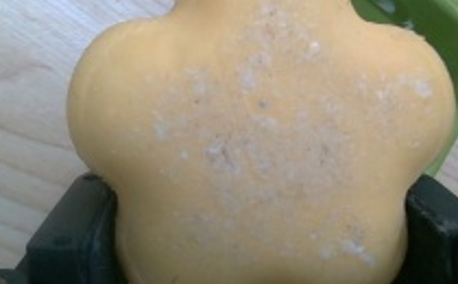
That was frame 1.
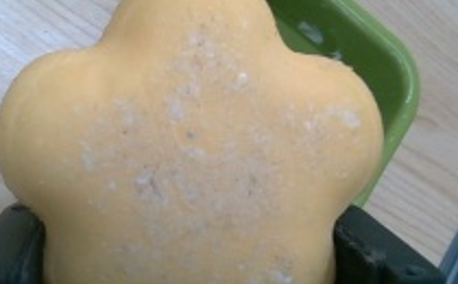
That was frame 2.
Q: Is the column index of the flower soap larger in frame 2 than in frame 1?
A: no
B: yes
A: A: no
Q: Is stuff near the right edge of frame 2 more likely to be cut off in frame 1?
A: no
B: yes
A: B: yes
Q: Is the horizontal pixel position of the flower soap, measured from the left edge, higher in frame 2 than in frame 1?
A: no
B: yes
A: A: no
